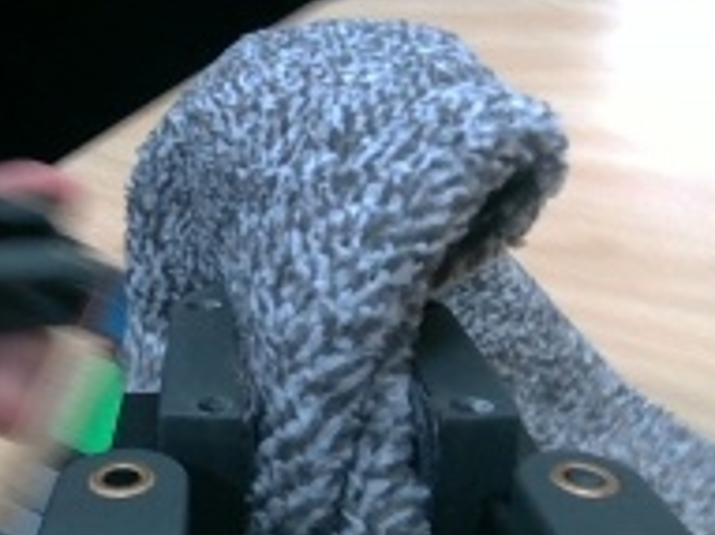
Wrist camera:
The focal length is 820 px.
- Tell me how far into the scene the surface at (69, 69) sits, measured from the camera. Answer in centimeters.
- 107.6cm.
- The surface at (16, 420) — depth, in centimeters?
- 17.3cm.
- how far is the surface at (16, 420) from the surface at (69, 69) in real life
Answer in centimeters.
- 100.5cm.
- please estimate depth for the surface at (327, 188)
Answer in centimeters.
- 8.9cm.
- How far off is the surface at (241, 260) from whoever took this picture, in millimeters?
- 93mm.
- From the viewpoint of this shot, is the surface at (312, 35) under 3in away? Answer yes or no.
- No.
